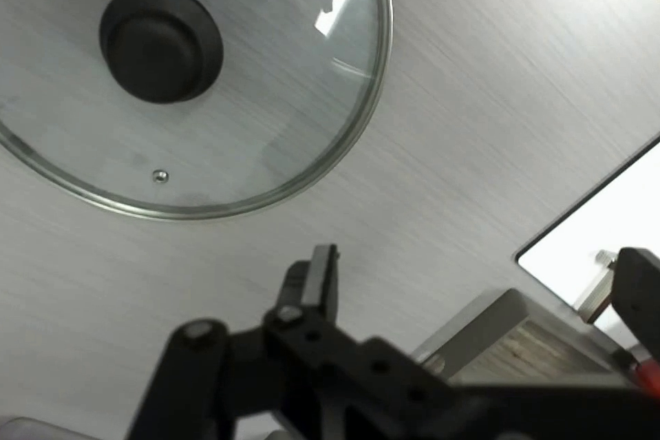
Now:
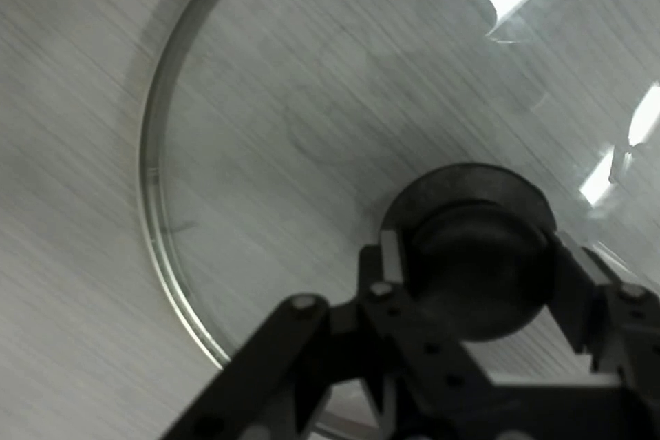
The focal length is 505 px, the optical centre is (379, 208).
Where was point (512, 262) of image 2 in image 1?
[179, 49]
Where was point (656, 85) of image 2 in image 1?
out of view
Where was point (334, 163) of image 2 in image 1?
[79, 9]
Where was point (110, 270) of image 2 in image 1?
out of view
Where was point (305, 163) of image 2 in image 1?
[57, 11]
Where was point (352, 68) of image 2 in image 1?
out of view
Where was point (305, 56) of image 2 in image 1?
out of view
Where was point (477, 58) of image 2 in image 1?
out of view
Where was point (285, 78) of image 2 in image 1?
out of view
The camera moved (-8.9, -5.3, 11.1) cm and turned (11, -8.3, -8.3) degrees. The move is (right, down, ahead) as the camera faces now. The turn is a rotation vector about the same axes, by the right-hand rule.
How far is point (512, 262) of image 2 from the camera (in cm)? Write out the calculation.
In image 1: (179, 49)
Lens distortion: small
With the camera's turn undone = (179, 49) rotated by (-11, 8.3, 8.3) degrees = (282, 135)
Disparity in x = 282 − 512 = -230 px
Pixels from centre = 282 − 379 = -97 px
Depth = (focal length × move right − pixels from centre × move ahead) / disparity = (505 × (-8.9) − (-97) × 11.1) / (-230) = (-4494.5 − (-1076.7)) / (-230) = -3417.8 / (-230) = 14.9 cm
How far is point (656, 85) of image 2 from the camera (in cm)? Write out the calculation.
In image 1: out of view, so can't triangulate
Depth by eye ≈ 18.0 cm
